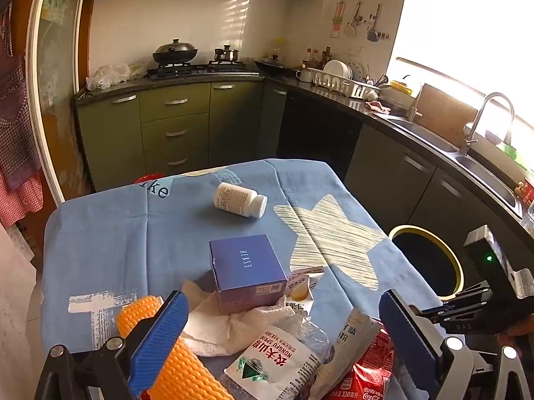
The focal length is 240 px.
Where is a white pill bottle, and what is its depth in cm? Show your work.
Location: (235, 199)
Endpoints: (215, 193), (265, 208)
Apparent size = sqrt((265 - 215)^2 + (208 - 193)^2) = 52 px
Actual size: about 8.7 cm
Distance = focal length * actual size / apparent size = 240 * 8.7 / 52 = 40.2 cm
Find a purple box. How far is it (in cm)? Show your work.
Location: (249, 276)
Endpoints: (214, 278), (280, 266)
Apparent size = sqrt((280 - 214)^2 + (278 - 266)^2) = 67 px
Actual size: about 7.5 cm
Distance = focal length * actual size / apparent size = 240 * 7.5 / 67 = 26.9 cm
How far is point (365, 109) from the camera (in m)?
1.01
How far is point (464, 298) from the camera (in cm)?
23.4
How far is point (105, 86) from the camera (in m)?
0.96
